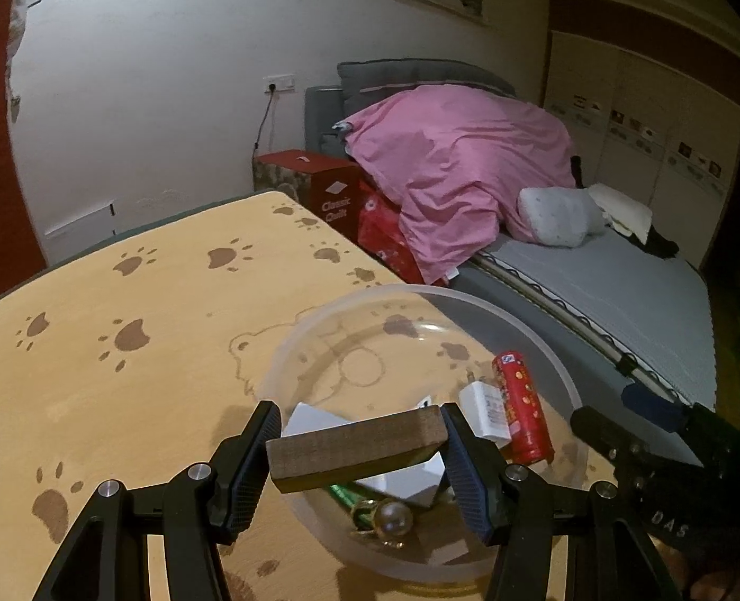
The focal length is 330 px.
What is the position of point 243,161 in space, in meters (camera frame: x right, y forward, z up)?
(-0.648, 1.511, 0.740)

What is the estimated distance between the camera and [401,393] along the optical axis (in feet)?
0.767

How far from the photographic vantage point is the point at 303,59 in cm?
137.1

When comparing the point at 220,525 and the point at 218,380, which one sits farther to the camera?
the point at 218,380

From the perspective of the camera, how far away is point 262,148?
5.044 feet

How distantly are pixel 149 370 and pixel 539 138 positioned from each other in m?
1.890

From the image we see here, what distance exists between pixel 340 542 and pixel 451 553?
0.055 m

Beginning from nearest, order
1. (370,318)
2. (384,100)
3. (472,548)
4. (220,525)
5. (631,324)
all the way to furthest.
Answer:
(220,525) → (472,548) → (370,318) → (631,324) → (384,100)

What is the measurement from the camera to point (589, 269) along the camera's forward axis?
1088mm

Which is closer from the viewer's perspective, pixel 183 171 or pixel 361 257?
pixel 361 257

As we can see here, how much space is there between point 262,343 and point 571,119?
3902mm

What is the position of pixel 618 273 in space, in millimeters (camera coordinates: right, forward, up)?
(1076, 1114, 140)

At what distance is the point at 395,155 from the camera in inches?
50.00

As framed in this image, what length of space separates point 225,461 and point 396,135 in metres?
1.400

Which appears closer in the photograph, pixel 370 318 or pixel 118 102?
pixel 370 318

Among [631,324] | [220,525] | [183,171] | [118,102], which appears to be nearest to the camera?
[220,525]

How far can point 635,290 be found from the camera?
3.379 feet

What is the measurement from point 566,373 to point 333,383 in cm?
18.4

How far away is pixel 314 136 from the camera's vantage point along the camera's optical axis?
160.7 centimetres

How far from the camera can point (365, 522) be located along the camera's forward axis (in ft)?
0.468

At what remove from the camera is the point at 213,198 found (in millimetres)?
1507

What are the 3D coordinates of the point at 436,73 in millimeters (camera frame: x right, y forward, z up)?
(423, 1648, 1421)

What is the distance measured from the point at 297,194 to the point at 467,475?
4.530 feet
